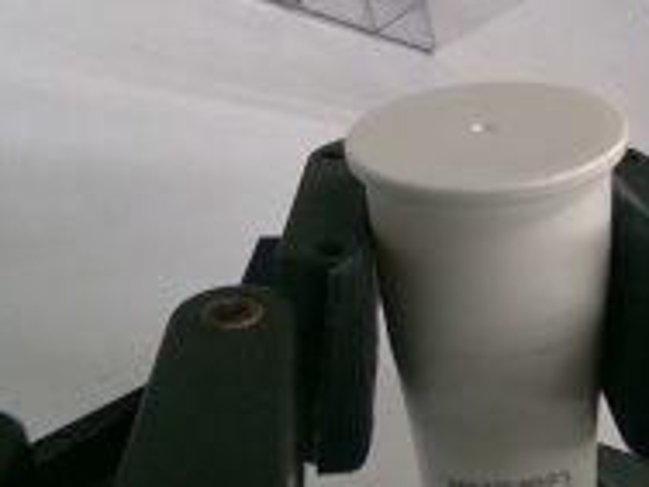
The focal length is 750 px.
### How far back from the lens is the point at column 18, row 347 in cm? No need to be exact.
The depth is 16 centimetres.

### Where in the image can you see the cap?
column 488, row 139

